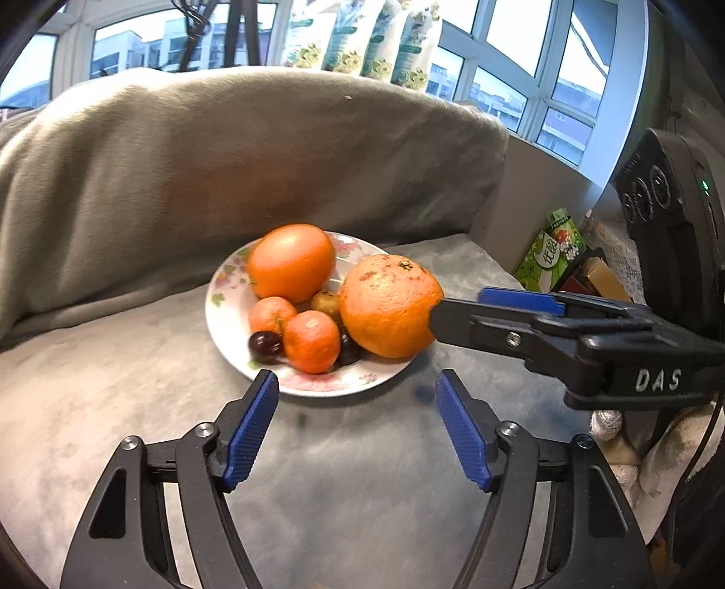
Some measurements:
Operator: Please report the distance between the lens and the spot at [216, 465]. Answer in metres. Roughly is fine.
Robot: 0.06 m
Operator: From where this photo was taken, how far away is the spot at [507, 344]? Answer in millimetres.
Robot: 91 mm
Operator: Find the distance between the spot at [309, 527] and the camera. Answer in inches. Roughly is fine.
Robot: 5 in
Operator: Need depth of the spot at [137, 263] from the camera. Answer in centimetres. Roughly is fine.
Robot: 19 cm
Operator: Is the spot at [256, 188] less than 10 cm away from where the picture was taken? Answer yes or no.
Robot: no
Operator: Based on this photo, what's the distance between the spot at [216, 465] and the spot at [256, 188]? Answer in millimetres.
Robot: 212 mm
